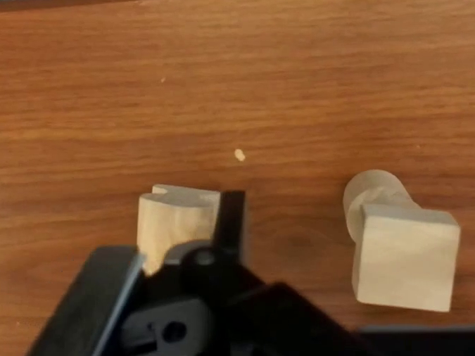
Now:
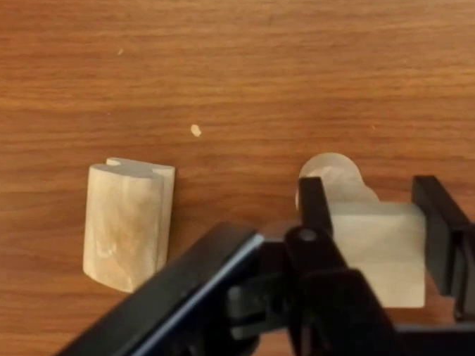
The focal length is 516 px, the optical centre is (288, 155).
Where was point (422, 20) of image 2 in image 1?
[464, 39]
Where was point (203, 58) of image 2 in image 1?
[245, 83]
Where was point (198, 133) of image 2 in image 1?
[242, 157]
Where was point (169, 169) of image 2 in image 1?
[215, 195]
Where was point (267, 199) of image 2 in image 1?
[313, 220]
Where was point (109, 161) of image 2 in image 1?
[155, 189]
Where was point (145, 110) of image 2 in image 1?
[189, 137]
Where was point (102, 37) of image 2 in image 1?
[144, 66]
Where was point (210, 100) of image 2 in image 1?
[253, 125]
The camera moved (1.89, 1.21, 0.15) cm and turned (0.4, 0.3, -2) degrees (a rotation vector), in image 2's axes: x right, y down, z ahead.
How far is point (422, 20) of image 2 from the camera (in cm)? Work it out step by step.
In image 1: (464, 39)
Lens distortion: small
Without the rotation = (464, 39) rotated by (-0.4, -0.3, 2) degrees = (465, 49)
Disparity in x = 465 - 422 = 43 px
Pixels from centre = 465 - 288 = 177 px
Depth = (focal length × move right - pixels from centre × move ahead) / disparity = (516 × 1.89 - 177 × 0.15) / 43 = (975.24 - 26.55) / 43 = 948.69 / 43 = 22.1 cm
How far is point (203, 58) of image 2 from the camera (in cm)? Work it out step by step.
In image 1: (245, 83)
Lens distortion: small
Without the rotation = (245, 83) rotated by (-0.4, -0.3, 2) degrees = (245, 85)
Disparity in x = 245 - 203 = 42 px
Pixels from centre = 245 - 288 = -43 px
Depth = (focal length × move right - pixels from centre × move ahead) / disparity = (516 × 1.89 - (-43) × 0.15) / 42 = (975.24 - (-6.45)) / 42 = 981.69 / 42 = 23.4 cm
